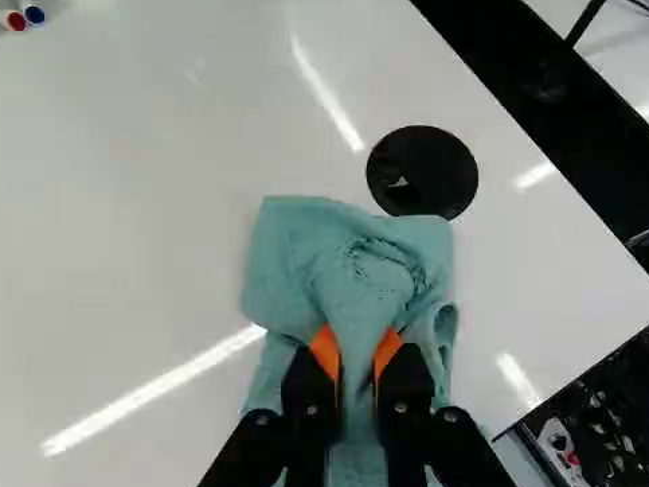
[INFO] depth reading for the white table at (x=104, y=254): 258 mm.
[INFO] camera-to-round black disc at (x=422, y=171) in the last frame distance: 260 mm.
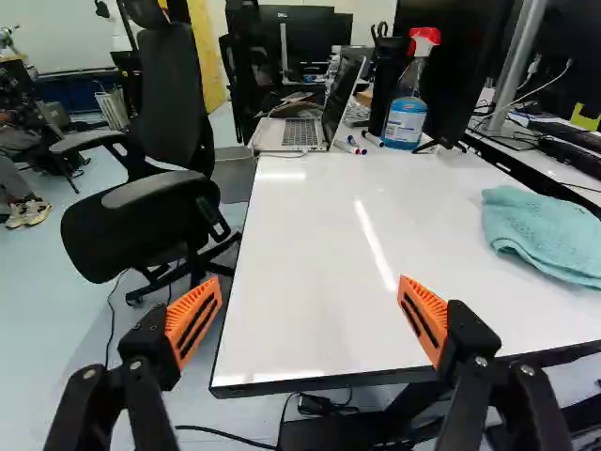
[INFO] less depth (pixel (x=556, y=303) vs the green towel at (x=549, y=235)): Pixel (x=556, y=303).
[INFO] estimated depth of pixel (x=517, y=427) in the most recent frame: 90 mm.
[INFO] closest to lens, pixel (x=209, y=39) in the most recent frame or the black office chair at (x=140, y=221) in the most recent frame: The black office chair at (x=140, y=221) in the most recent frame.
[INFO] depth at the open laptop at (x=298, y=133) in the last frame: 696 mm.
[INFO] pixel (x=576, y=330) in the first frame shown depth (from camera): 206 mm.
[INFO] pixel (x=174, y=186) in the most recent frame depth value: 540 mm.
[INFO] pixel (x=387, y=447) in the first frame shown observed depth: 104 mm.
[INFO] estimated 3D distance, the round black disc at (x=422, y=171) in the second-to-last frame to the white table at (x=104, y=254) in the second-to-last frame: 252 mm.
